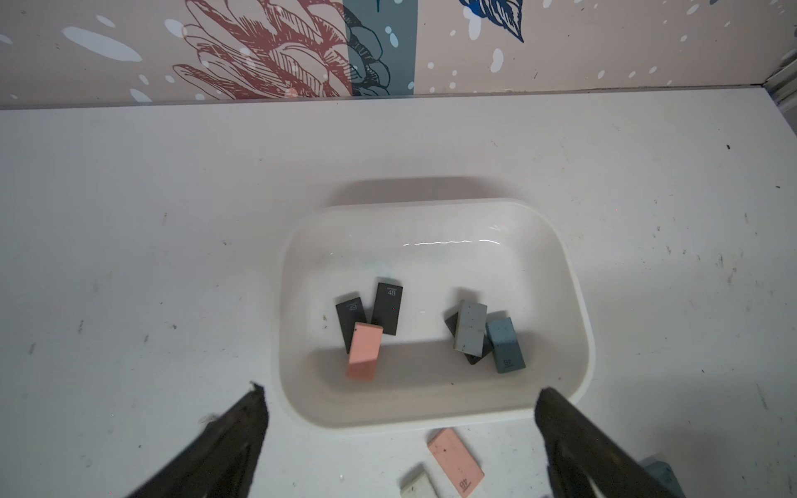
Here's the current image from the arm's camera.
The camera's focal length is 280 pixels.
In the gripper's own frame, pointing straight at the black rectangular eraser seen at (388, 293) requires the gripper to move down.
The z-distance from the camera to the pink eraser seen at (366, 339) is 248 mm.
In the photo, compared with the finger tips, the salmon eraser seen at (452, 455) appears lower.
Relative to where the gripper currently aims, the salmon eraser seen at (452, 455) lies 47 mm right and 167 mm down.
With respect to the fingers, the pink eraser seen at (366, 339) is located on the left.
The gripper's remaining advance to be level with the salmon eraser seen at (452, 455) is 72 mm.
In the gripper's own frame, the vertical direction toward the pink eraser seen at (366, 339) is down.
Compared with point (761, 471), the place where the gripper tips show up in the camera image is higher.
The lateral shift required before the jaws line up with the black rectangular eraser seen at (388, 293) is 8 mm left.
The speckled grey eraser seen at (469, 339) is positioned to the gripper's right.
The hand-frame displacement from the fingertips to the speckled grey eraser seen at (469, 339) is 66 mm right, 100 mm down and 128 mm forward.
